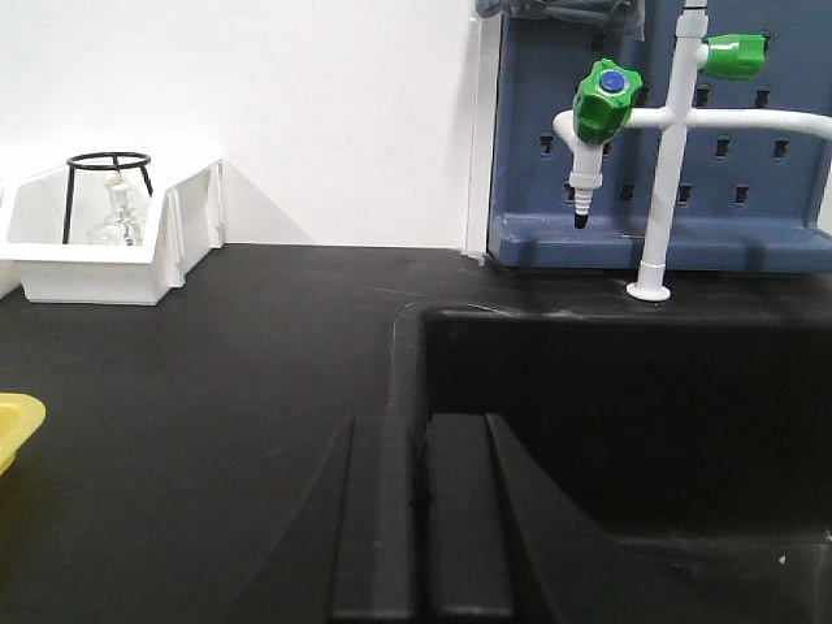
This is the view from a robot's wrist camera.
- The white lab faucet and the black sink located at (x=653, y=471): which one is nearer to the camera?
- The white lab faucet.
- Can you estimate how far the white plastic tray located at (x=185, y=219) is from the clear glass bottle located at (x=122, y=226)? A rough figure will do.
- 66 millimeters.
